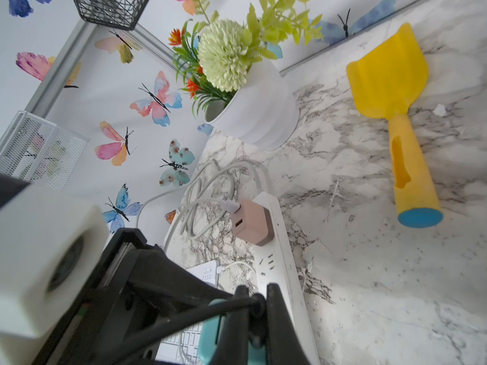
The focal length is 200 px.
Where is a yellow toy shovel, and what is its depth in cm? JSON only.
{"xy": [387, 78], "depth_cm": 22.4}
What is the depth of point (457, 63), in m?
0.186
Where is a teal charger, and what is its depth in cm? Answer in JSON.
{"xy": [212, 331], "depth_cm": 10.0}
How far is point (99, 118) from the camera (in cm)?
57.7
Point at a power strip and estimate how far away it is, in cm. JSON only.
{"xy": [275, 269], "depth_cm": 22.1}
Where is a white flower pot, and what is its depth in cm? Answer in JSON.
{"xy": [259, 117], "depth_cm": 28.8}
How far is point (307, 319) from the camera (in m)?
0.197
